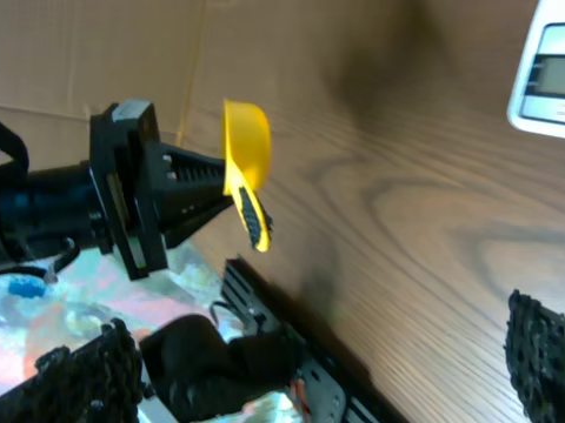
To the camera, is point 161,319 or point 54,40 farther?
point 161,319

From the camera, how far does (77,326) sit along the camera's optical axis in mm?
883

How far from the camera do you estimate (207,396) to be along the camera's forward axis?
1.085 ft

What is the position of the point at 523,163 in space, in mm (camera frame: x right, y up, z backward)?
(158, 31, -239)

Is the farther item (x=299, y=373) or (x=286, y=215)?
(x=286, y=215)

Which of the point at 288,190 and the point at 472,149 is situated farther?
the point at 288,190

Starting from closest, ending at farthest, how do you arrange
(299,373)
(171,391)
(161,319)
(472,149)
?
(472,149)
(171,391)
(299,373)
(161,319)

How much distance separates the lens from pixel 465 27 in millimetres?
279

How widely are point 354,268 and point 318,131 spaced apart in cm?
16.2

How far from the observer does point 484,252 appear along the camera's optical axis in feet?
0.85

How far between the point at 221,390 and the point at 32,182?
0.23m

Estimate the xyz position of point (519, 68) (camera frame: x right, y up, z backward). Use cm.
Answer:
(15.9, 9.6, -24.3)

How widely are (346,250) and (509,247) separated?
165 mm

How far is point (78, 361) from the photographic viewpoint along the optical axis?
74mm

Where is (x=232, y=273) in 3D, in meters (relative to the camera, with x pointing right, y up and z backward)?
(-0.072, -0.090, -0.565)

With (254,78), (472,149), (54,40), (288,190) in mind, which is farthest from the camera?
(54,40)

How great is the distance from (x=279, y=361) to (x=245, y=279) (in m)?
0.16

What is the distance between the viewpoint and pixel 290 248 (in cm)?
47.3

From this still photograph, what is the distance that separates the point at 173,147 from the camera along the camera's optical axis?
275 mm

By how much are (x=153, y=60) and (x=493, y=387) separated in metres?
0.78

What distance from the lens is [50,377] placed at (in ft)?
0.22

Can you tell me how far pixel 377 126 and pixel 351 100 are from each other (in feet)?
0.17

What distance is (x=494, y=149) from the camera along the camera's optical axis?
0.840ft
